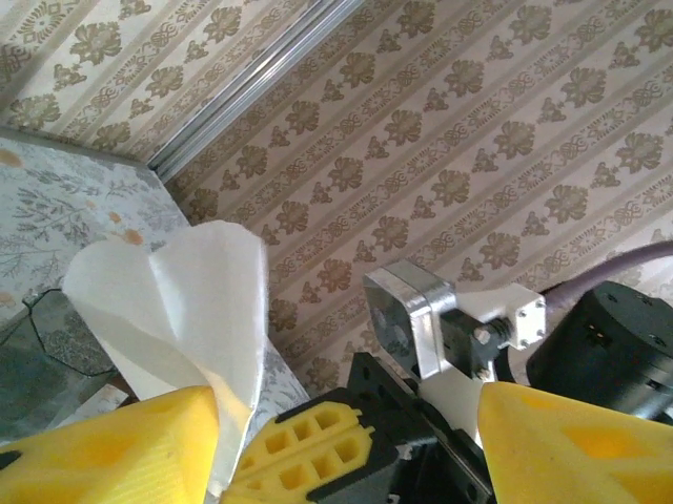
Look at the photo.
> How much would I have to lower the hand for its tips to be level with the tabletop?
The tips are 314 millimeters up.
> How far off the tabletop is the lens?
It's 353 millimeters up.
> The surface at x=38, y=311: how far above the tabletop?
Its height is 94 millimeters.
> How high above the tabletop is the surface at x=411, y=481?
It's 284 millimeters up.
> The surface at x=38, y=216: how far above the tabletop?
It's 0 millimeters up.
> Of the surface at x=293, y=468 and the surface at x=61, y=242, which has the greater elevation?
It's the surface at x=293, y=468.
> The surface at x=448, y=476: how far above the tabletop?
Its height is 298 millimeters.
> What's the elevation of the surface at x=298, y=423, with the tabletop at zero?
Its height is 255 millimeters.
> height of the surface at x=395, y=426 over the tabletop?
Its height is 292 millimeters.
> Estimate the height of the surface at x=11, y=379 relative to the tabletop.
Its height is 53 millimeters.
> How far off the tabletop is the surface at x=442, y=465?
Its height is 298 millimeters.
